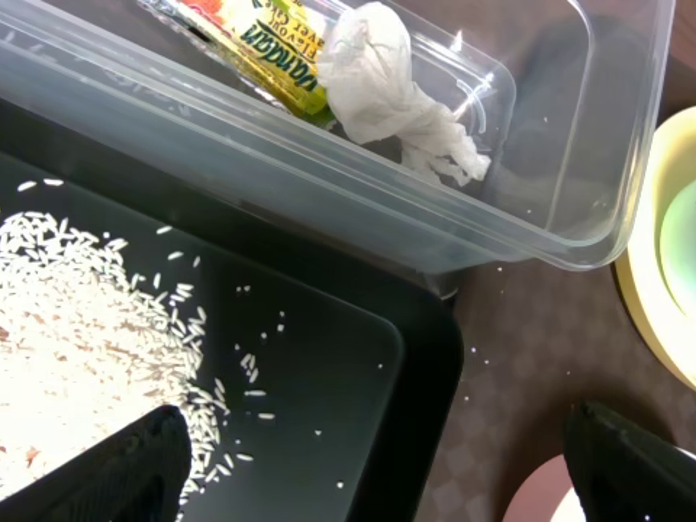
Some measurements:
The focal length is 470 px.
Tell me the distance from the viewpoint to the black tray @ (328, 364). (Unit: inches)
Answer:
8.3 in.
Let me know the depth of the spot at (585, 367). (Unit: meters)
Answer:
0.243 m.
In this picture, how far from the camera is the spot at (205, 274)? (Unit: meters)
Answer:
0.205 m.
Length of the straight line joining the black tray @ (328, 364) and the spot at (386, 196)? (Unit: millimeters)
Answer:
102 mm.
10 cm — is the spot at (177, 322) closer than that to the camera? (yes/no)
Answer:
No.
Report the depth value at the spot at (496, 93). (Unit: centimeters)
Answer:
25.0 cm.
